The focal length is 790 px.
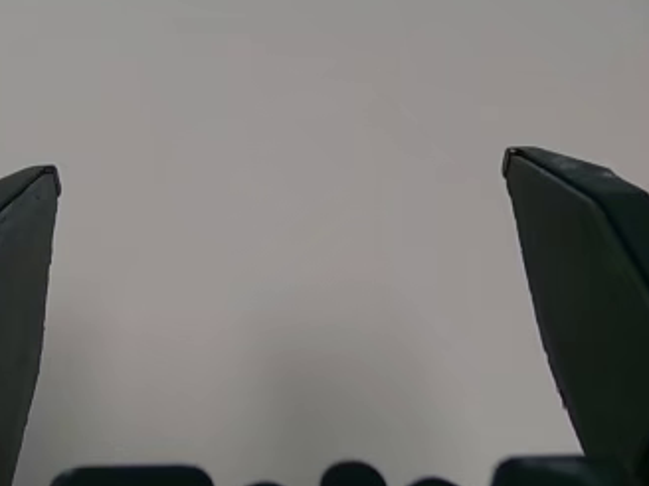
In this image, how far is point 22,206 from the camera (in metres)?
0.104

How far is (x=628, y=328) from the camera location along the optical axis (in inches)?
3.60

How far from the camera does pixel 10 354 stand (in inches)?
3.81

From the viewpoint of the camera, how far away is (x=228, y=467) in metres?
0.188

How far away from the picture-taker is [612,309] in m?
0.095

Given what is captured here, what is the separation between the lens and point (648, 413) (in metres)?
0.087
